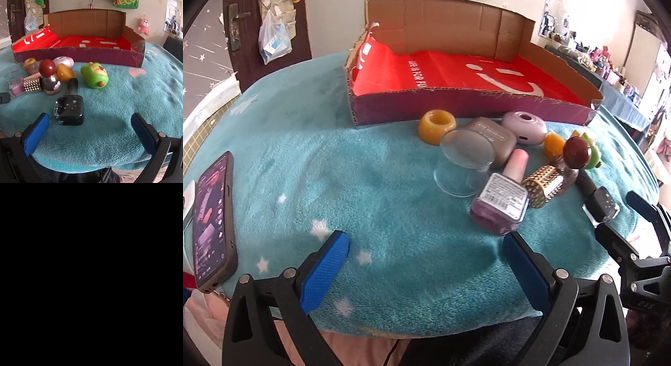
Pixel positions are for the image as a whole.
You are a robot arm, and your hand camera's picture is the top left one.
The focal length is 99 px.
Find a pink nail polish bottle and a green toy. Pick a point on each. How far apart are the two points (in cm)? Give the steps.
Pink nail polish bottle: pixel (16, 86), depth ≈ 13.7 cm
Green toy: pixel (94, 75), depth ≈ 14.4 cm
Difference in the image plane ≈ 13.5 cm
Depth difference = 14.4 - 13.7 = 0.7 cm
Total distance = √(difference in the image plane² + depth difference²) = √(13.5² + 0.7²) = 13.5 cm
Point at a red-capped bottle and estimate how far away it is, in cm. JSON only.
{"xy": [49, 76], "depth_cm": 13.4}
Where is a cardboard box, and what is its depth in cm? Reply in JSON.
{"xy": [80, 54], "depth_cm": 20.9}
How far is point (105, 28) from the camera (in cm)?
38.5
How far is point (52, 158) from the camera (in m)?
0.078
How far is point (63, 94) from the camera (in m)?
0.151
